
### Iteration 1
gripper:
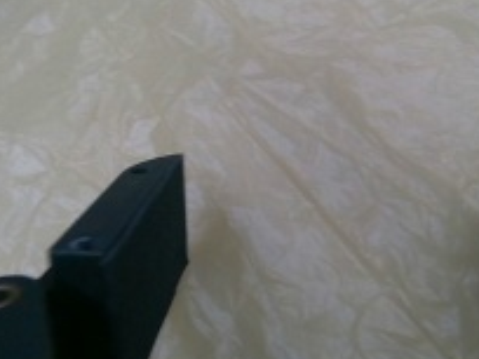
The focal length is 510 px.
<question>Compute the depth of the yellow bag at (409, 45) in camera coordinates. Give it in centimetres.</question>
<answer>13.3 cm.</answer>
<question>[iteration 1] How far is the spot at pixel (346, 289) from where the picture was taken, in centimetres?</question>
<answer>11.6 cm.</answer>

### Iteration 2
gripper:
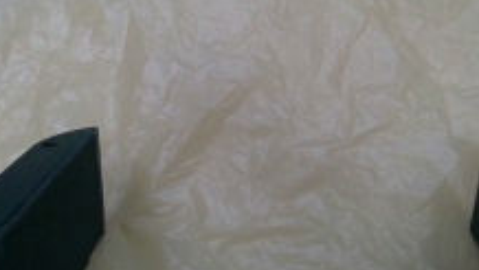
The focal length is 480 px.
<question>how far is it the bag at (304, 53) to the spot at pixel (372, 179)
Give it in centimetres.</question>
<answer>3.6 cm.</answer>
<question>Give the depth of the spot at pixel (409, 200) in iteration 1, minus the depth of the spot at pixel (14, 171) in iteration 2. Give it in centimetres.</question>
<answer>4.9 cm.</answer>
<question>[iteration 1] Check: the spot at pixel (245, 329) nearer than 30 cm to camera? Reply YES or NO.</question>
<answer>YES.</answer>

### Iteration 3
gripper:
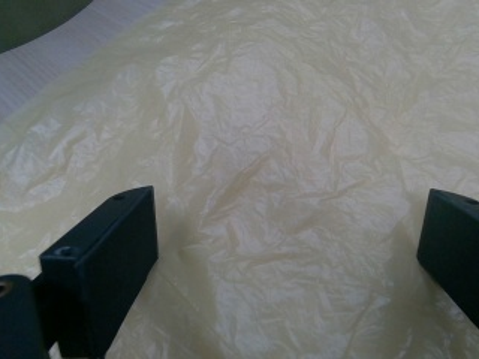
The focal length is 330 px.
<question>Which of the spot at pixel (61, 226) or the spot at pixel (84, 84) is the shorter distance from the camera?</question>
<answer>The spot at pixel (61, 226).</answer>
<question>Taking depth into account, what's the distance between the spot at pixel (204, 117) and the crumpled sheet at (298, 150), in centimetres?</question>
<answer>3.8 cm.</answer>
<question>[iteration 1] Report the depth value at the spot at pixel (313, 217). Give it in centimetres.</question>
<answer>12.4 cm.</answer>

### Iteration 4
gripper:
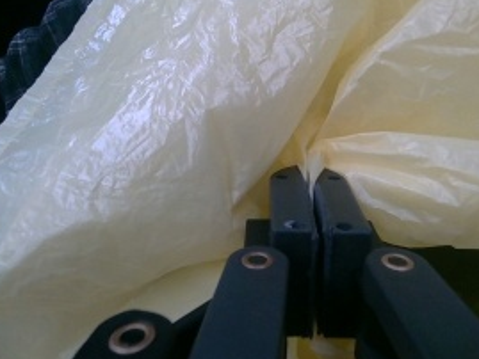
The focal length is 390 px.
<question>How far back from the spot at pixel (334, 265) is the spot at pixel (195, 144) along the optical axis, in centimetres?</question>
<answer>2.8 cm.</answer>
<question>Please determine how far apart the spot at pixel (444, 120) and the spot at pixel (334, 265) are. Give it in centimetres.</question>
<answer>7.9 cm.</answer>

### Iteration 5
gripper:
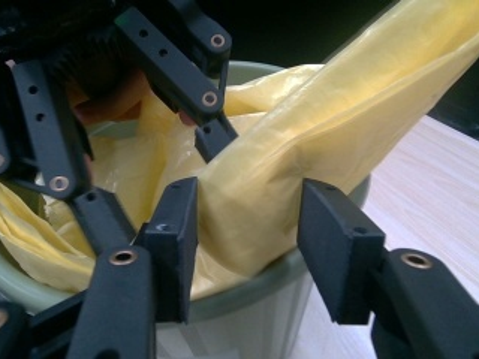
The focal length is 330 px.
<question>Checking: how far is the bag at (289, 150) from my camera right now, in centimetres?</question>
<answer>9.9 cm.</answer>
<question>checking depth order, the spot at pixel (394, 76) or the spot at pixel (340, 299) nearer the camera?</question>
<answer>The spot at pixel (340, 299).</answer>
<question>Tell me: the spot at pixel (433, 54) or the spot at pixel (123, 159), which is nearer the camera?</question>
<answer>The spot at pixel (433, 54).</answer>
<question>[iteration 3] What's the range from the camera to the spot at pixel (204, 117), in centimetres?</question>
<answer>12.6 cm.</answer>
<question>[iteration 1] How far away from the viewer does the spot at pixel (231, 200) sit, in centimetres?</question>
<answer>13.0 cm.</answer>
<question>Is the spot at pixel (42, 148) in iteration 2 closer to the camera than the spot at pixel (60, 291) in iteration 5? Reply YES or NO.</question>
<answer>YES.</answer>
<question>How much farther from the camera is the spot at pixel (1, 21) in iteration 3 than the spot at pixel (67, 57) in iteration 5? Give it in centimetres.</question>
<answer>2.9 cm.</answer>
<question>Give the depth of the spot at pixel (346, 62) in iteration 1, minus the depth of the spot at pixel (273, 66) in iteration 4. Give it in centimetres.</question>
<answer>3.4 cm.</answer>
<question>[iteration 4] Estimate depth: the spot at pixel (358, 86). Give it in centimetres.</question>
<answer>11.4 cm.</answer>
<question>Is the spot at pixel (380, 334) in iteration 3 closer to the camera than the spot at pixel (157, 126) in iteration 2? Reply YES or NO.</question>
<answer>YES.</answer>
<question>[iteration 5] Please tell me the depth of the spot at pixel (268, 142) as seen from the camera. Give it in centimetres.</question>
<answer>9.9 cm.</answer>
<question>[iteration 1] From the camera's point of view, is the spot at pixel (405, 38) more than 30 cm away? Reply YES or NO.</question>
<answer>NO.</answer>
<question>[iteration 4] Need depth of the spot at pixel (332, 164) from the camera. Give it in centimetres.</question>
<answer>11.0 cm.</answer>
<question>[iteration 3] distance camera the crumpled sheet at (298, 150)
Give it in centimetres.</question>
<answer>11.7 cm.</answer>
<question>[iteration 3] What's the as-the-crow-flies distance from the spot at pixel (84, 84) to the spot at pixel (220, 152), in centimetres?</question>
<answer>6.7 cm.</answer>
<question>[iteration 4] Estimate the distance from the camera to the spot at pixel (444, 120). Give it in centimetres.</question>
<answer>12.4 cm.</answer>
